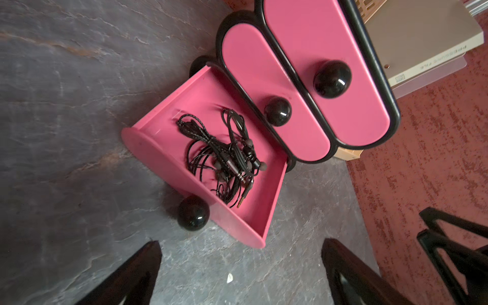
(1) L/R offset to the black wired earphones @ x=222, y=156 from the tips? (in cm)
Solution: 2.3 left
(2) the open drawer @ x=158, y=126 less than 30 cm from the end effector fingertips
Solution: yep
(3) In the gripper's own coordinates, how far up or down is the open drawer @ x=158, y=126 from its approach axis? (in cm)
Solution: 2.9 up
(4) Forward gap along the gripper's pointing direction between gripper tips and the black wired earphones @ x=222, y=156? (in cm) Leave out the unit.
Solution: 11.2
